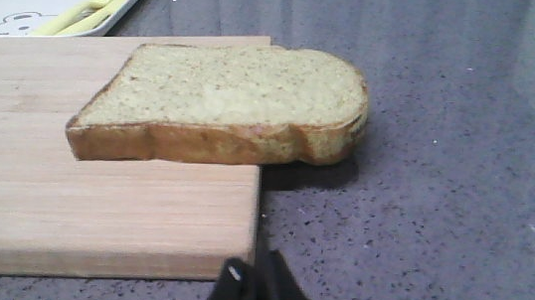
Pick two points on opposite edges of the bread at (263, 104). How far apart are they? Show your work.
Actual size ~ 14.1 cm
Opposite edges: (88, 103), (368, 106)
Size in the image = sqrt((368 - 88)**2 + (106 - 103)**2) = 280 px
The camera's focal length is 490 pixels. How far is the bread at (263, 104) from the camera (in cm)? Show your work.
Depth = focal length * actual size / size in the image = 490 * 14.1 / 280 = 24.7 cm
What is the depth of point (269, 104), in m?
0.24
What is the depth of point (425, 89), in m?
0.33
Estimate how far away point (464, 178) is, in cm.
24.4
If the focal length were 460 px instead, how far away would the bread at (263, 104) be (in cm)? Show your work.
Depth = focal length * actual size / size in the image = 460 * 14.1 / 280 = 23.2 cm
